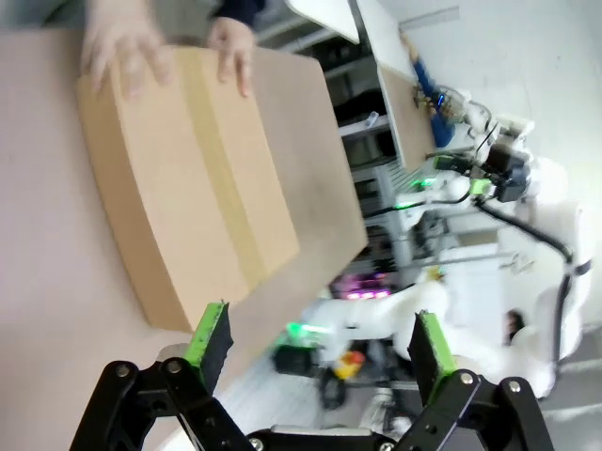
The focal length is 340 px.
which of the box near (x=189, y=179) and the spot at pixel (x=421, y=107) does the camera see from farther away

That would be the spot at pixel (x=421, y=107).

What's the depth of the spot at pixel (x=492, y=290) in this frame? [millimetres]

The depth is 1731 mm.

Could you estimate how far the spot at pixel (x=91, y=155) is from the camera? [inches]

About 14.9 in.

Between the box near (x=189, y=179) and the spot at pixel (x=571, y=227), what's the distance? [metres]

~0.664 m

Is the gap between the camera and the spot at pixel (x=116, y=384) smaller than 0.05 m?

no

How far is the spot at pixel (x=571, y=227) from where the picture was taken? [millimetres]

Roughly 508 mm from the viewpoint.

